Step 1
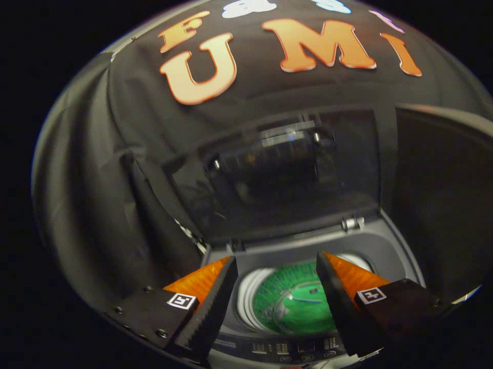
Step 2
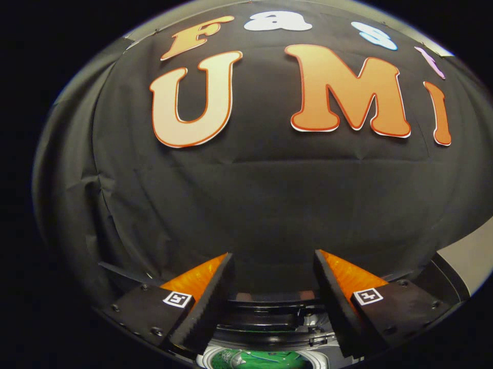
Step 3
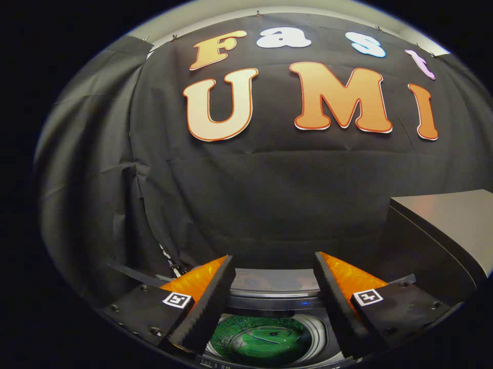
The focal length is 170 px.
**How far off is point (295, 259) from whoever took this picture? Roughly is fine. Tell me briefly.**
Point (295, 259) is at a depth of 594 millimeters.

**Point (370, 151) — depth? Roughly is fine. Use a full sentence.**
From where the picture was taken, point (370, 151) is about 440 millimeters away.

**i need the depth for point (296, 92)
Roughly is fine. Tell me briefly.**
The picture puts point (296, 92) at a depth of 471 millimeters.

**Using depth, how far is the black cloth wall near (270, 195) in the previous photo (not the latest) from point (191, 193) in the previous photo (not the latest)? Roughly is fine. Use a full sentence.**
A string stretched from the black cloth wall near (270, 195) in the previous photo (not the latest) to point (191, 193) in the previous photo (not the latest) would measure 228 millimeters.

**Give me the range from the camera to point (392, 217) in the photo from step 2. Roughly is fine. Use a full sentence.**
The depth of point (392, 217) in the photo from step 2 is 350 millimeters.

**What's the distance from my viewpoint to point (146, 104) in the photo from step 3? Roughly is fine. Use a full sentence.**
Seen from the camera, point (146, 104) in the photo from step 3 lies at a depth of 623 millimeters.

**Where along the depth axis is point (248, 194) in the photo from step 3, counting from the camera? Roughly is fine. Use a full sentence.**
The depth of point (248, 194) in the photo from step 3 is 590 millimeters.

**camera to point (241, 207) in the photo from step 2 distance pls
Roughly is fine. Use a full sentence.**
The z-distance from the camera to point (241, 207) in the photo from step 2 is 439 millimeters.

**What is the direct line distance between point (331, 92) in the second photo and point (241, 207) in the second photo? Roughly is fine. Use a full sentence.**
Point (241, 207) in the second photo lies at a distance from point (331, 92) in the second photo of about 410 millimeters.

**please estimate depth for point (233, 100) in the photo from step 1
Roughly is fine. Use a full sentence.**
The estimated depth of point (233, 100) in the photo from step 1 from the camera is 492 millimeters.

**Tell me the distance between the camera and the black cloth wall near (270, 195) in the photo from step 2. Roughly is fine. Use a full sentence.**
The black cloth wall near (270, 195) in the photo from step 2 lies at roughly 412 millimeters from the camera.

